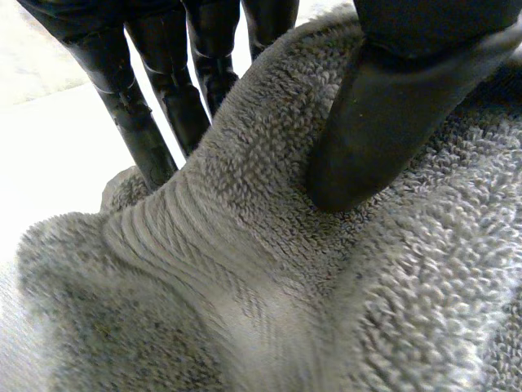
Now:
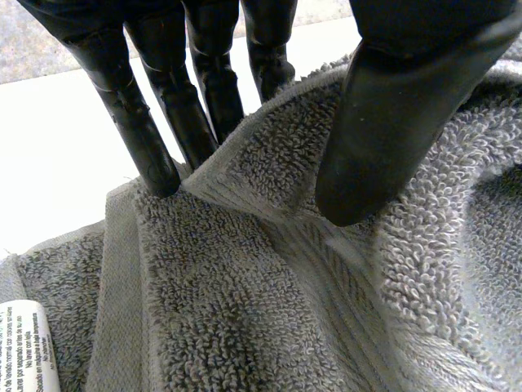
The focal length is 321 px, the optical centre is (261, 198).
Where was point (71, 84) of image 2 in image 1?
out of view
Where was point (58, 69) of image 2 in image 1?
out of view
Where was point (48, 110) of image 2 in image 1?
out of view
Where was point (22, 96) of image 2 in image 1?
out of view
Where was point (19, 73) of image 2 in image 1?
out of view
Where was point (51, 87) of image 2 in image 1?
out of view
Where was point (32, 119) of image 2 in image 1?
out of view
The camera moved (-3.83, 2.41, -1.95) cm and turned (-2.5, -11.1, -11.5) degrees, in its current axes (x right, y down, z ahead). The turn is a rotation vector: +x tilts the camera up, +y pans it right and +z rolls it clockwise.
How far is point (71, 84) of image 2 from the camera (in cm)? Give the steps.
Match in image 1: out of view, so can't triangulate
Depth: about 47.6 cm
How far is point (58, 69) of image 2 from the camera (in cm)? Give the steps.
Match in image 1: out of view, so can't triangulate
Depth: about 53.1 cm
